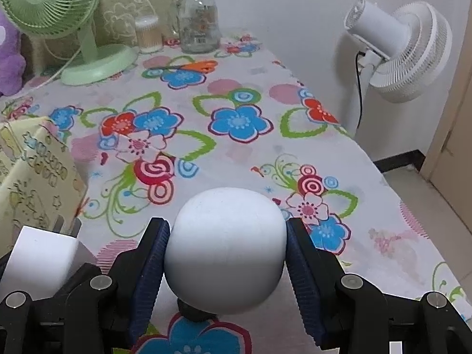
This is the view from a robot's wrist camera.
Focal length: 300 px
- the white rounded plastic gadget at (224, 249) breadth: 4 cm.
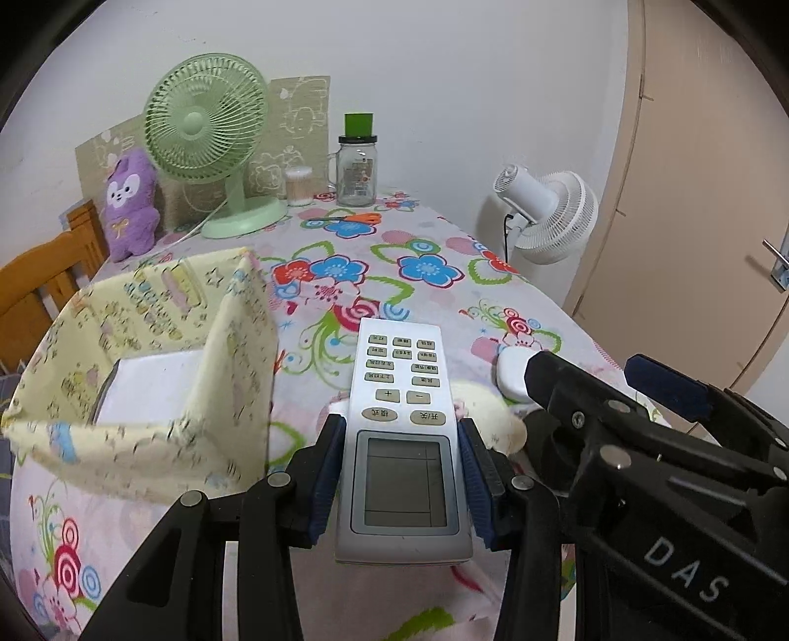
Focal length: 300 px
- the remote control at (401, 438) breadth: 4 cm.
